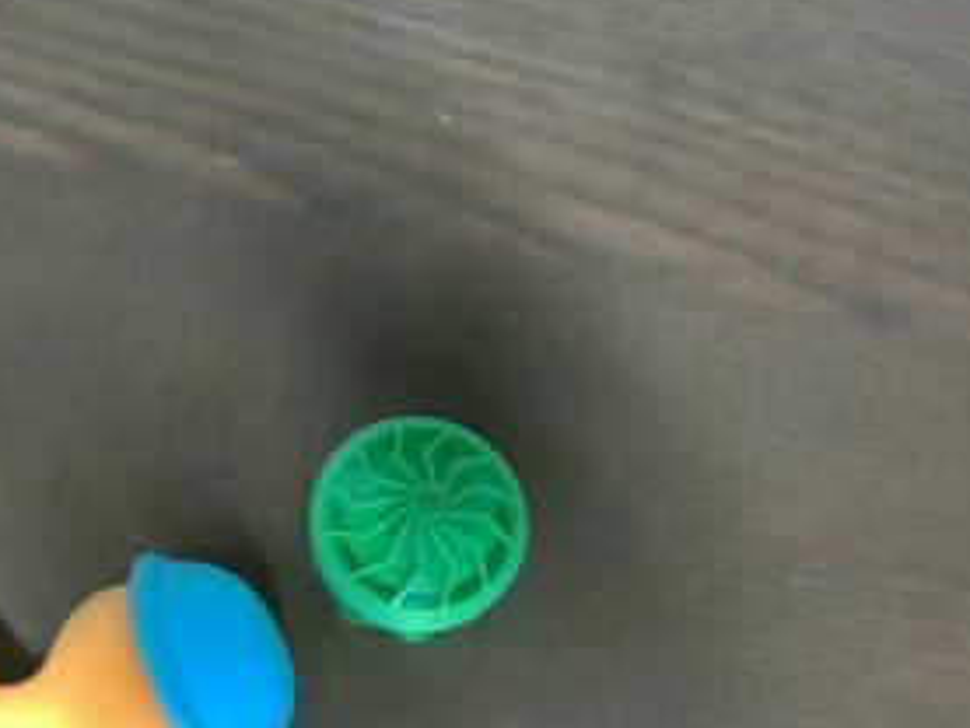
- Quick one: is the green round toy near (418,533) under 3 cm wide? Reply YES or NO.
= NO
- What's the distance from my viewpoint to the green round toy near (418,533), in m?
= 0.264
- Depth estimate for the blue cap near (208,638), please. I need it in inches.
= 9.2
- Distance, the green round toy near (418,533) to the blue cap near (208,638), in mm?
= 56
